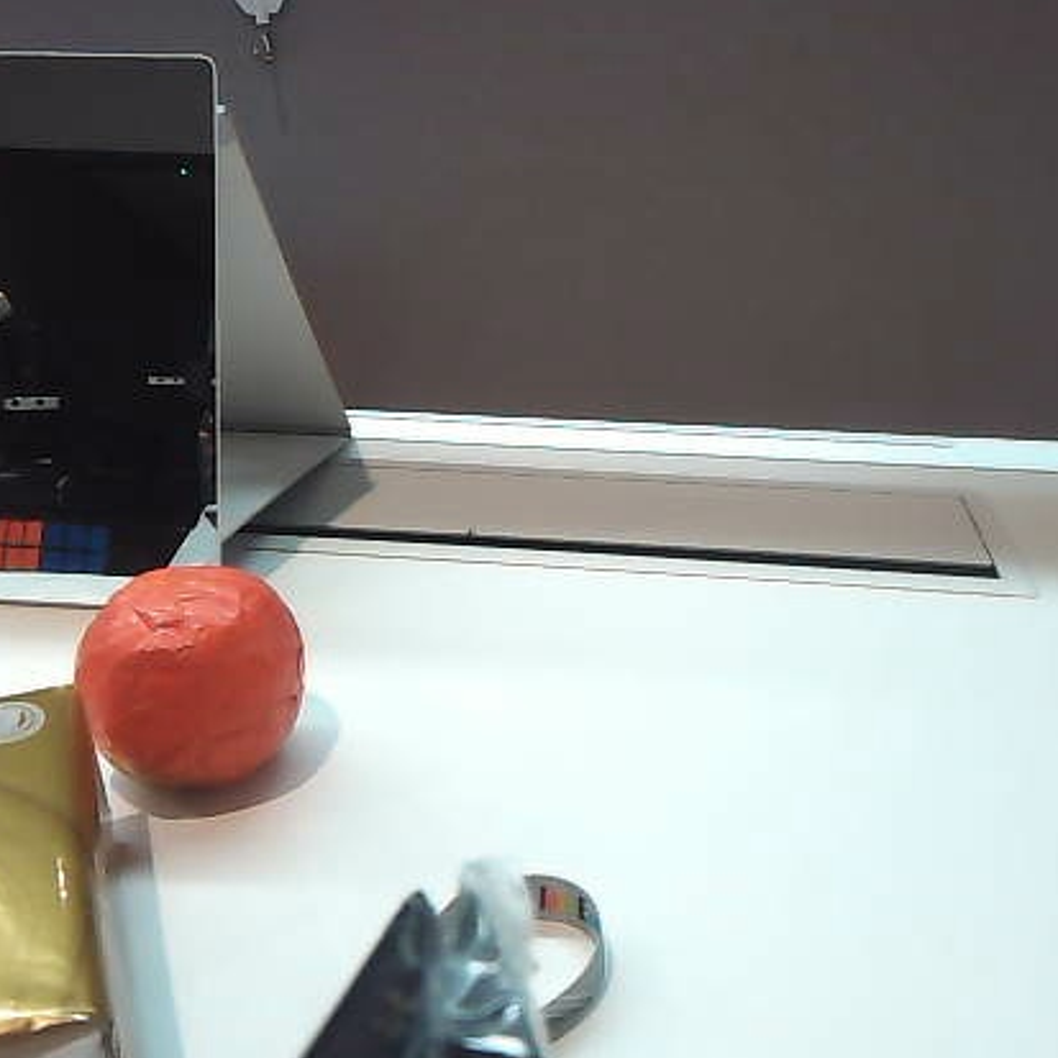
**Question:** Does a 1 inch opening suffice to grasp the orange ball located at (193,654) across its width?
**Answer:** No

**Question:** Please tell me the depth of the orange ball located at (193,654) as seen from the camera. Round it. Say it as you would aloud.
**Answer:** Fourteen inches

